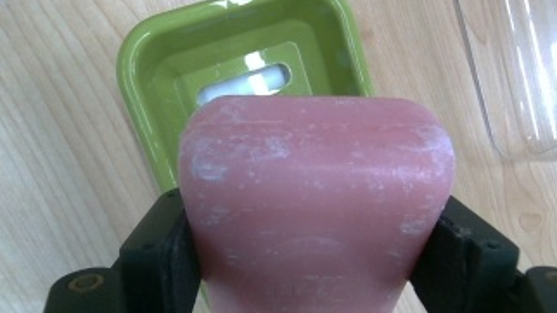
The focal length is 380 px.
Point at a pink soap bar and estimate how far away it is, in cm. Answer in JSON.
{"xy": [315, 173], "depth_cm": 6.5}
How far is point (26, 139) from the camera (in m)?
0.163
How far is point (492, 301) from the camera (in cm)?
6.8
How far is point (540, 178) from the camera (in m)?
0.214
